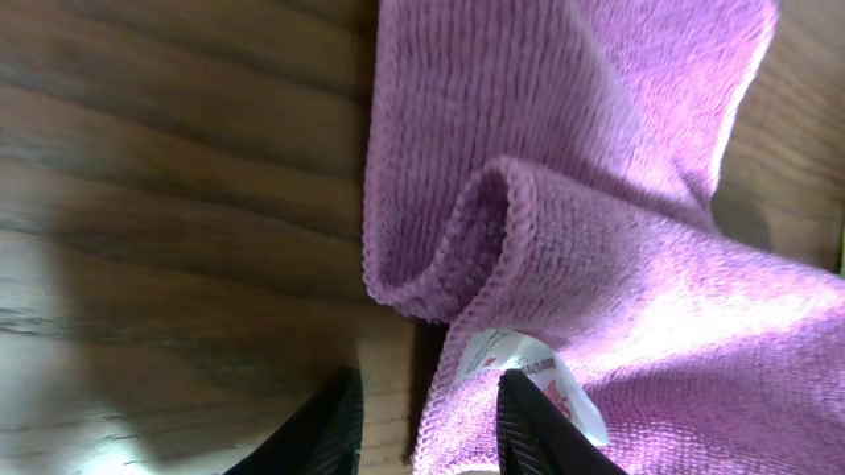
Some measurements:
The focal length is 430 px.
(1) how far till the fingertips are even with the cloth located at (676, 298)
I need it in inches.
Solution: 0.4 in
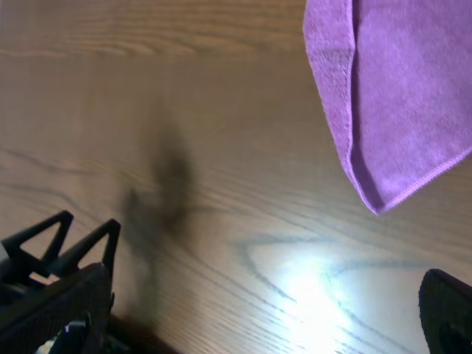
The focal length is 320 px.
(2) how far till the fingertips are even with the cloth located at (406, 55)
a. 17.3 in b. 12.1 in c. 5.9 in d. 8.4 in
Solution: d.
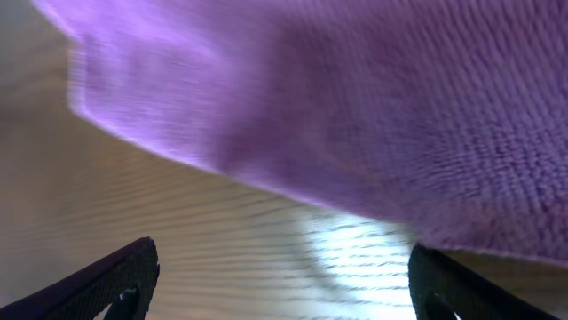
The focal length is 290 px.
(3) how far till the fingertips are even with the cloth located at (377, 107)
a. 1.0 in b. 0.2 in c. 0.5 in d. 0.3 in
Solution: a.
